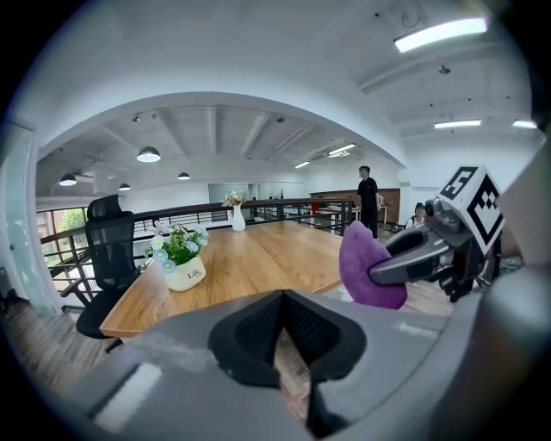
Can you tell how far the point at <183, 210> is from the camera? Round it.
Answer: 1.04m.
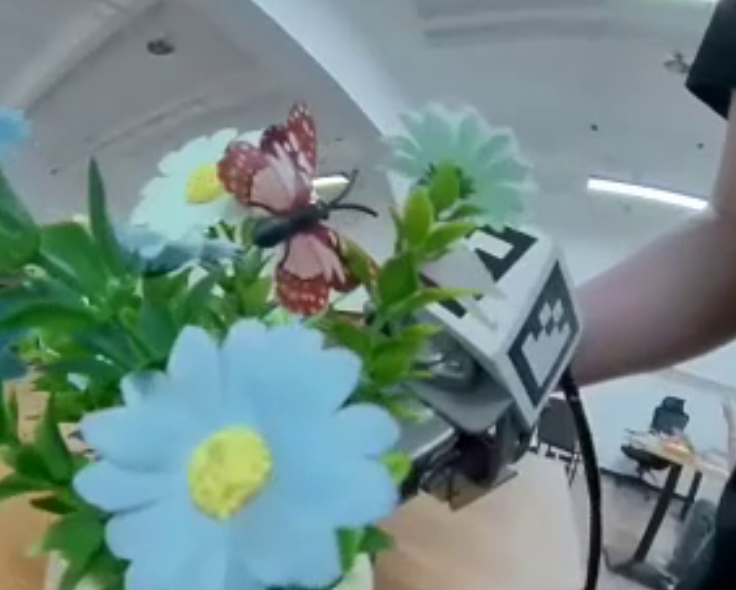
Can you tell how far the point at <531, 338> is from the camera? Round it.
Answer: 0.20m.
